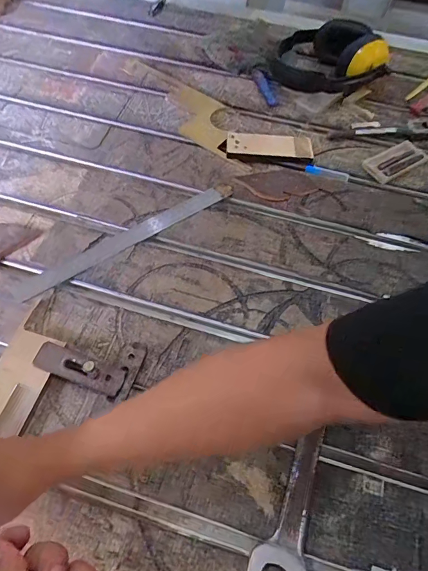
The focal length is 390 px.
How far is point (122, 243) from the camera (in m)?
0.528
